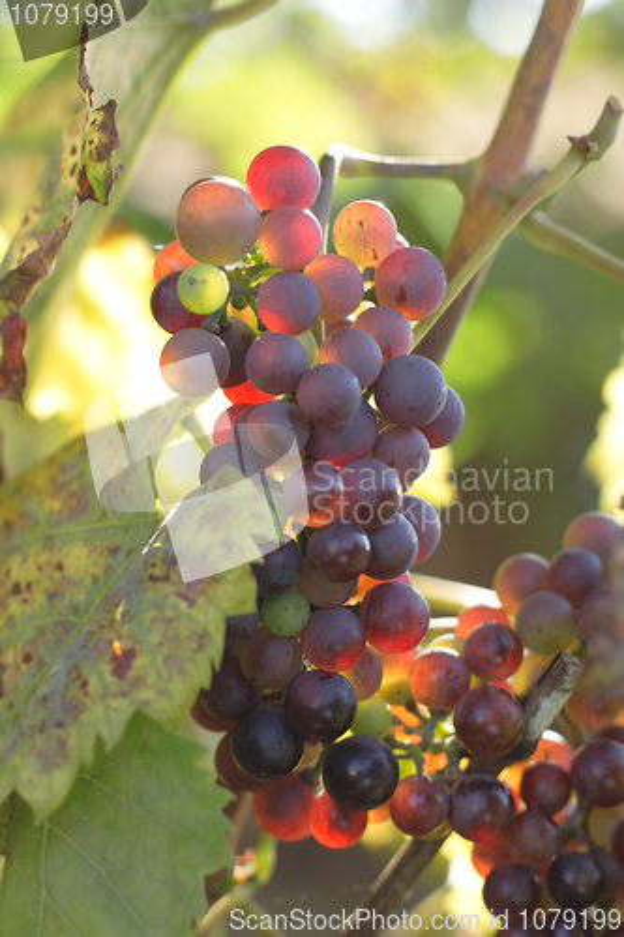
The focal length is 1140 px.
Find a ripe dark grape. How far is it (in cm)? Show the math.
Location: (218, 222)
Endpoints: (207, 178), (227, 263)
Apparent size = sqrt((227 - 207)**2 + (263 - 178)**2) = 87 px
True size ~ 1.5 cm
Depth = focal length * true size / apparent size = 1140 * 1.5 / 87 = 19.7 cm
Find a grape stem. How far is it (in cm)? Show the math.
Location: (531, 201)
Endpoints: (415, 347), (621, 105)
Apparent size = sqrt((621 - 415)**2 + (347 - 105)**2) = 318 px
True size ~ 6.2 cm
Depth = focal length * true size / apparent size = 1140 * 6.2 / 318 = 22.2 cm
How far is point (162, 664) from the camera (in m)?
0.183
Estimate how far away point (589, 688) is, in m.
0.227
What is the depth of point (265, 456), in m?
0.194
